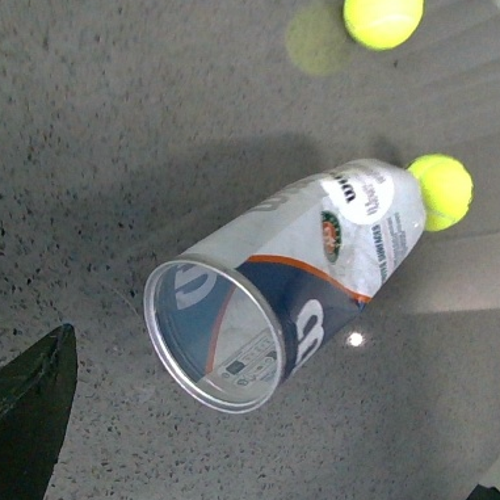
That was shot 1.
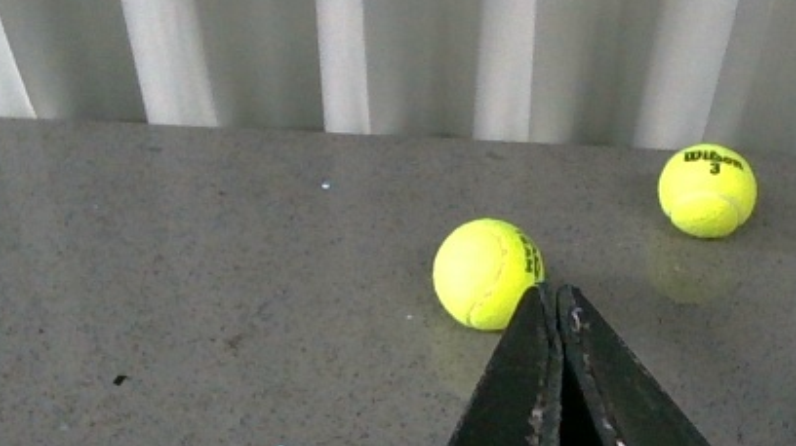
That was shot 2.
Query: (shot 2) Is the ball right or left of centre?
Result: Right.
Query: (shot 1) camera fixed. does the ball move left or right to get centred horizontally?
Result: Left.
